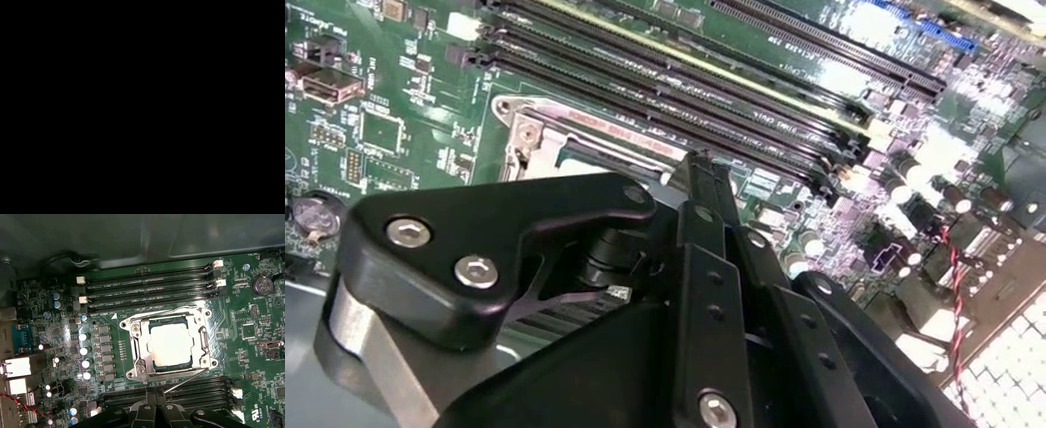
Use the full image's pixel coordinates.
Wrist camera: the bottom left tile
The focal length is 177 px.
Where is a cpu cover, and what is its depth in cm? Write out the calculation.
Position in the image: (142, 347)
Edge pixels: (131, 350), (208, 337)
Size in the image = sqrt((208 - 131)^2 + (350 - 337)^2) = 78 px
Physical size: about 8.5 cm
Depth = focal length * physical size / size in the image = 177 * 8.5 / 78 = 19.3 cm
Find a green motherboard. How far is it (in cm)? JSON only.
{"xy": [231, 347], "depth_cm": 19.8}
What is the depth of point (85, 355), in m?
0.193
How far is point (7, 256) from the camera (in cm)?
14.1
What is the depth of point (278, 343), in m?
0.186
